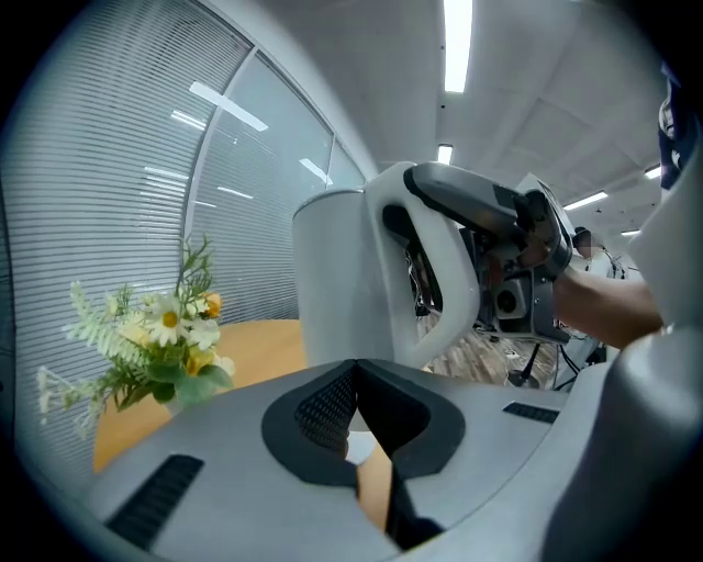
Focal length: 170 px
In camera coordinates, the point at (265, 326) has a depth of 28.7in.
Measured point to point, the point at (374, 145) and the point at (401, 245) are 128.1in apart.
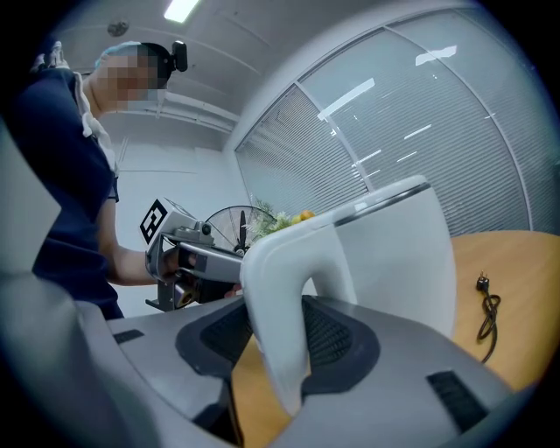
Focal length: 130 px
In camera coordinates, the point at (330, 200) has a depth of 35.3in.
Measured point to point, the point at (246, 105) and the point at (277, 182) are 45.7in apart.
